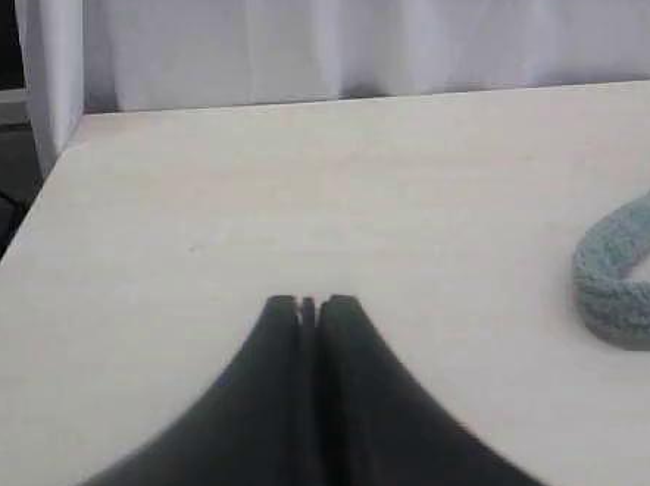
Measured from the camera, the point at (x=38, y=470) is 35 centimetres away.
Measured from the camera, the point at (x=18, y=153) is 79 centimetres away.
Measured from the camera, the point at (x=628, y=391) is 37 centimetres away.
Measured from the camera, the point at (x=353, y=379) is 9 centimetres away.
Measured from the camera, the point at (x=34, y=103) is 65 centimetres away.
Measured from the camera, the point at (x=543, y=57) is 69 centimetres away.
